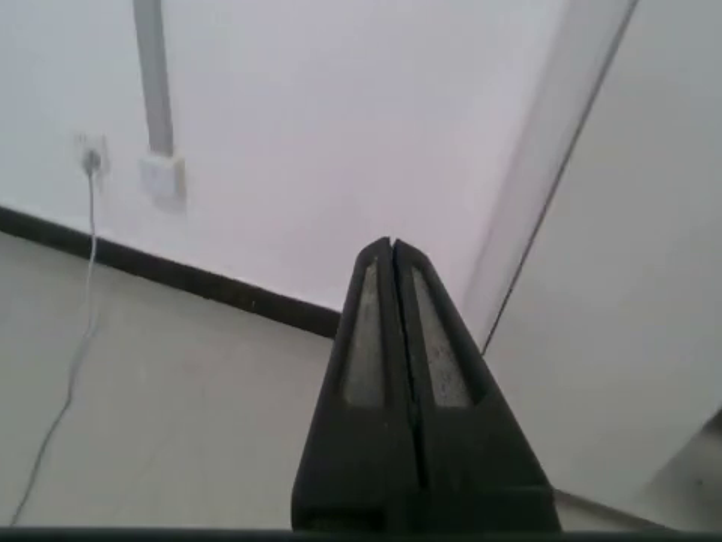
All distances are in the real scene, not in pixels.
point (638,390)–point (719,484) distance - 30.5 cm
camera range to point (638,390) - 49.6 cm
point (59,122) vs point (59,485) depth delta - 13.6 cm
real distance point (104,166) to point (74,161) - 6.3 cm
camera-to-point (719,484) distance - 65.5 cm
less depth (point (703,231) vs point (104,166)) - point (703,231)
